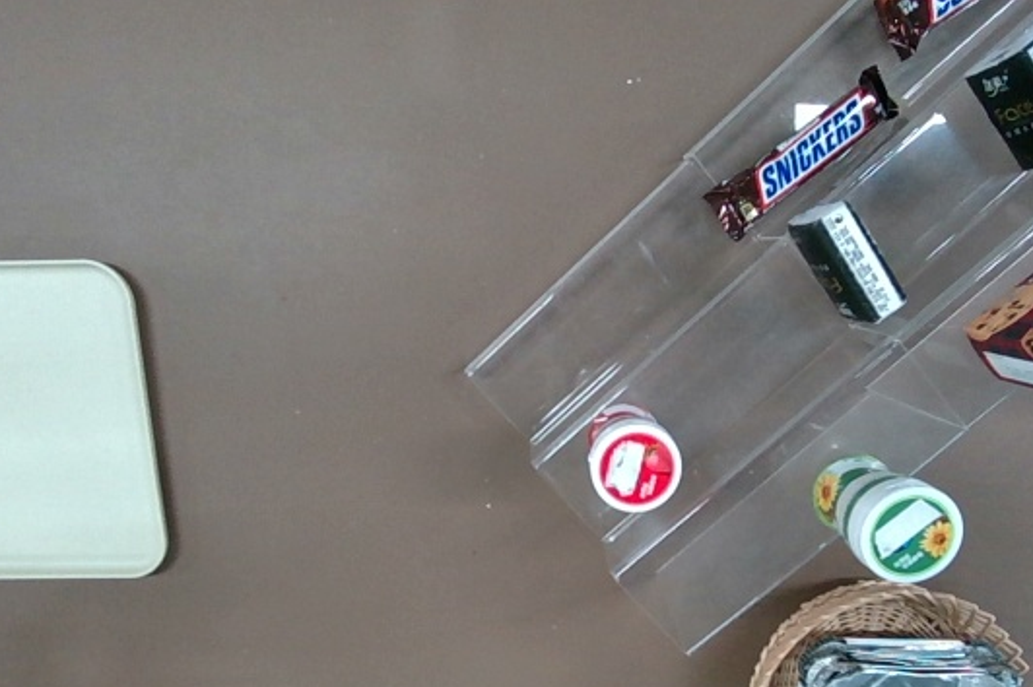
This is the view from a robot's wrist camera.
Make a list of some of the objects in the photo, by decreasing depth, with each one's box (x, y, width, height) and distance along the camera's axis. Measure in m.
- chocolate bar: [703, 66, 194, 175], 0.504 m
- small black box: [788, 202, 117, 120], 0.433 m
- white red-lidded jar: [588, 404, 95, 108], 0.420 m
- white green-lidded jar: [814, 458, 149, 124], 0.386 m

